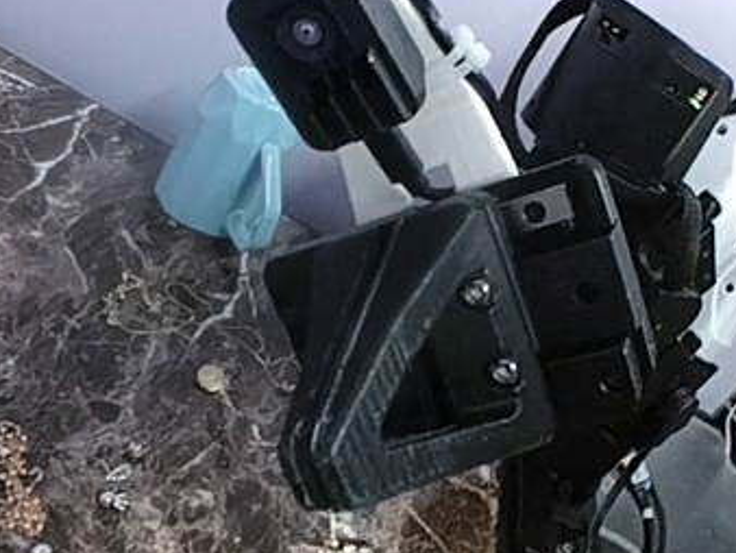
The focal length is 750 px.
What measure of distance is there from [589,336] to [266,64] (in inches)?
4.28

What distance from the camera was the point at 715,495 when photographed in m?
0.620

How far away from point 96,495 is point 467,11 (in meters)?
0.470

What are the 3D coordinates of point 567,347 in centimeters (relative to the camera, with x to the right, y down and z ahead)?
(5.2, 1.9, 19.2)

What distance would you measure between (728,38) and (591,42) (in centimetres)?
41.4

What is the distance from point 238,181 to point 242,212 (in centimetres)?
2.3

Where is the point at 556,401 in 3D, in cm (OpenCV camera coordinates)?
(5.0, 3.3, 19.2)

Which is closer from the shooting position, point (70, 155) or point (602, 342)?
point (602, 342)

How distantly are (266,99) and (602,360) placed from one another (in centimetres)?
36.9

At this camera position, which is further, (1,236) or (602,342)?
(1,236)

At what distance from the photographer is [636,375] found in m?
0.188

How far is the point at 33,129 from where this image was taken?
52.1 cm

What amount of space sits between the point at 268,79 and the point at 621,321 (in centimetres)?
11.0

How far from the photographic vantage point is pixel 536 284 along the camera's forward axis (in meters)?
0.192

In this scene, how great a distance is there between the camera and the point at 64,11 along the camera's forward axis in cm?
65.1

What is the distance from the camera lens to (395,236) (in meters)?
0.181

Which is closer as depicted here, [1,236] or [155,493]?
[155,493]

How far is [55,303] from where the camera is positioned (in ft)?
1.327

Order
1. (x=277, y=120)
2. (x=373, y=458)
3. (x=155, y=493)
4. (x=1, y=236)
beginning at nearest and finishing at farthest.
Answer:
(x=373, y=458) < (x=155, y=493) < (x=1, y=236) < (x=277, y=120)

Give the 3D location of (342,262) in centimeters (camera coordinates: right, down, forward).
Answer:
(-0.6, -0.4, 18.6)

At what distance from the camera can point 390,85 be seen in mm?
178

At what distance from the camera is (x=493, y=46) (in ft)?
1.980

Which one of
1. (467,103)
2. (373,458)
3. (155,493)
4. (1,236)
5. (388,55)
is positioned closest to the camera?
(373,458)
